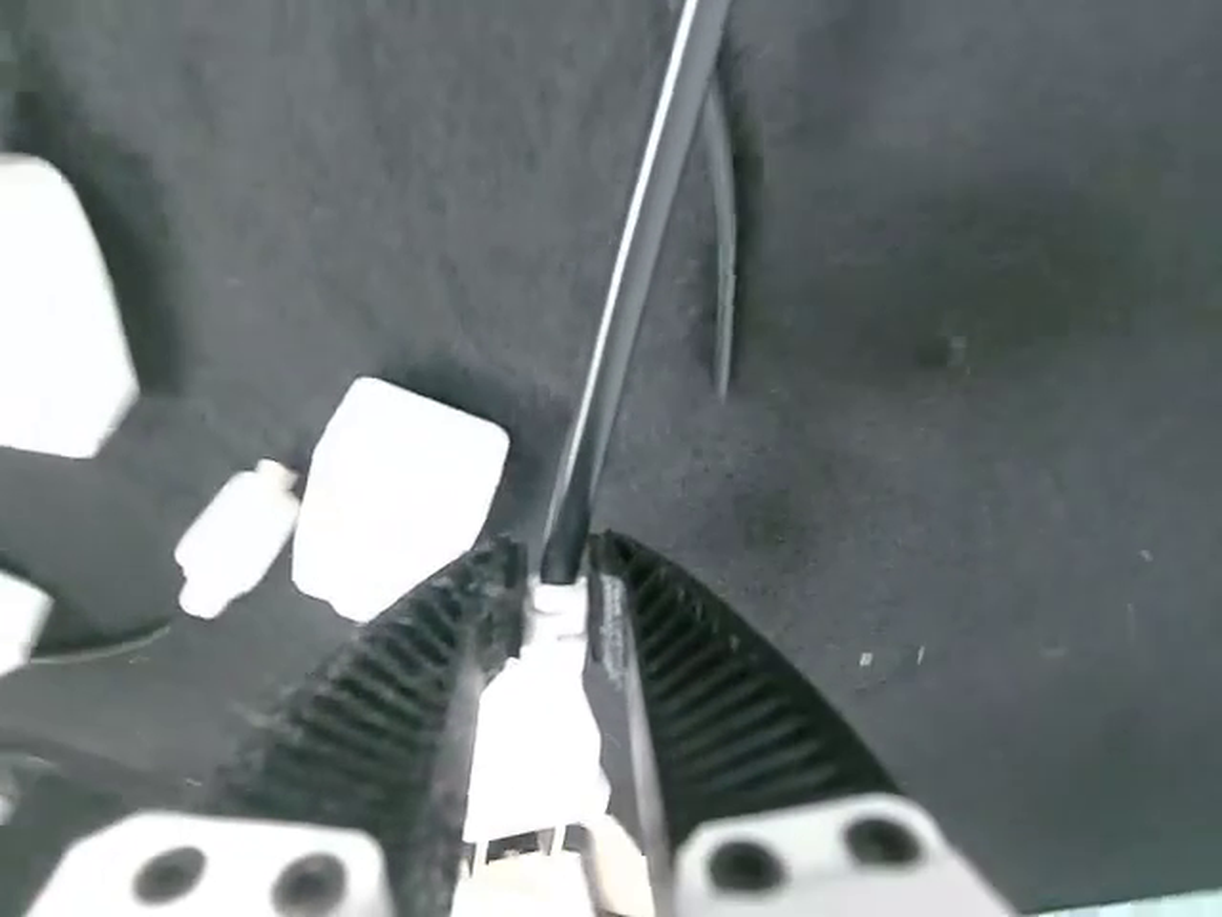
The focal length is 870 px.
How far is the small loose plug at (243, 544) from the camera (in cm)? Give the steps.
Physical size ~ 1.7 cm
Edges: (203, 512), (270, 566)
Size in pixels = sqrt((270 - 203)**2 + (566 - 512)**2) = 86 px
Depth = focal length * physical size / size in pixels = 870 * 1.7 / 86 = 17.2 cm
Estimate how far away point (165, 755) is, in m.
0.25
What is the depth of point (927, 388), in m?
0.15
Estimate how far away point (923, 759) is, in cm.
21.4
